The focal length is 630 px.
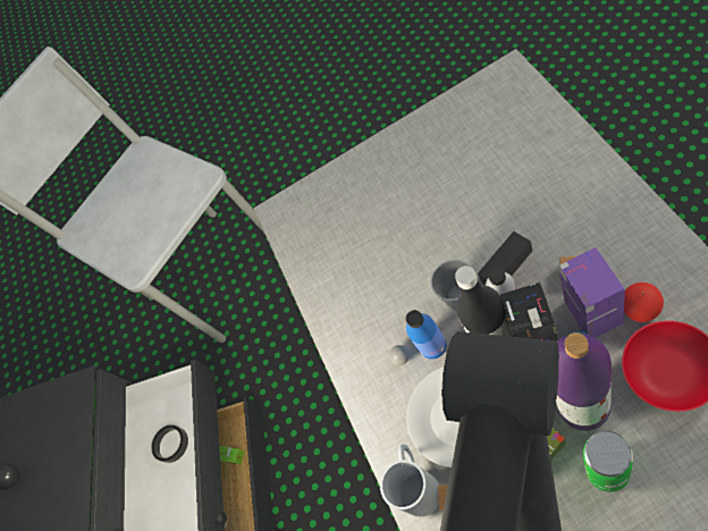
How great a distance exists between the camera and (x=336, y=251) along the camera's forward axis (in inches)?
54.99

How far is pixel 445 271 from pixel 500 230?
163 mm

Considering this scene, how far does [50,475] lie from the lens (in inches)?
59.23

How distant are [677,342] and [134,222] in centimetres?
151.4

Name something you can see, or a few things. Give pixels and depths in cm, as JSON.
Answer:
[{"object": "jar", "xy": [608, 461], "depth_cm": 88.5}, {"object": "bottle", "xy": [426, 335], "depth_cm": 111.3}]

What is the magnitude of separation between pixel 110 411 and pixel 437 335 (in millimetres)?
901

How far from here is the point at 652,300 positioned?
1045mm

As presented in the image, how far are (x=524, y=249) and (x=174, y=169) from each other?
3.939 feet

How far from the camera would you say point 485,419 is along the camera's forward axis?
434mm

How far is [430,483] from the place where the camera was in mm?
1028

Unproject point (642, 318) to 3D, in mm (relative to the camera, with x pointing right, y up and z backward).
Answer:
(499, -91, -1058)

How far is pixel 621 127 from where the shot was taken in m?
2.03

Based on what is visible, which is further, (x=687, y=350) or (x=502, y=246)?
(x=502, y=246)

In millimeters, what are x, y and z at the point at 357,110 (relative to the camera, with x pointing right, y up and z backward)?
(18, 604, -2467)

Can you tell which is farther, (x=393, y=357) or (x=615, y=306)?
(x=393, y=357)

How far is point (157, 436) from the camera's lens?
1680 mm

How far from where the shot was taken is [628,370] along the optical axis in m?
1.04
